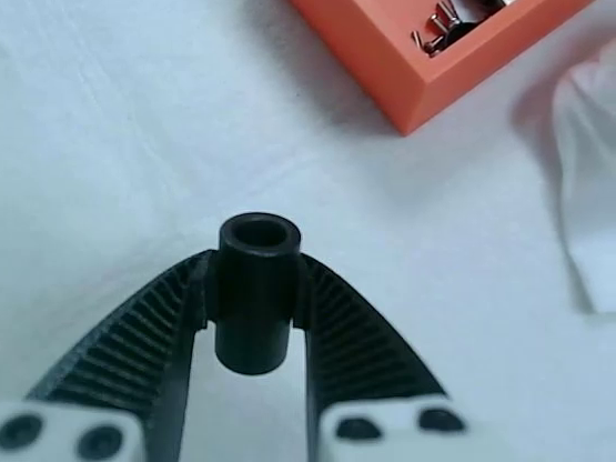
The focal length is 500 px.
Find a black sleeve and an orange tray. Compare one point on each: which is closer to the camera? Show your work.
Black sleeve: at (259, 318), depth ≈ 12.5 cm
Orange tray: at (334, 34), depth ≈ 18.5 cm
Depths: 12.5 < 18.5
Answer: black sleeve
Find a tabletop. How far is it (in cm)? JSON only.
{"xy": [72, 96], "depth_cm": 21.3}
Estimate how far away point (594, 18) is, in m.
0.188
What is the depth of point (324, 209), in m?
0.188
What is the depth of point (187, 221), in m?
0.195
